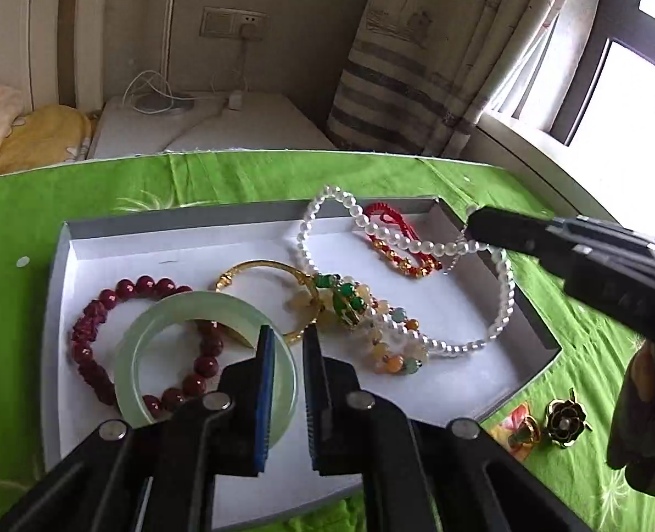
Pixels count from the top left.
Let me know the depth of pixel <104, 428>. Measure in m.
0.060 m
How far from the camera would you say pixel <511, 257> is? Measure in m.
0.313 m
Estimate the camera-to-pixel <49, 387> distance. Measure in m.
0.096 m
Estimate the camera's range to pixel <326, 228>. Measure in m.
0.246 m
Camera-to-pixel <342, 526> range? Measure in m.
0.118 m
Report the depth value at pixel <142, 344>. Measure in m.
0.126 m
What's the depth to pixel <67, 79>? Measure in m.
0.563 m
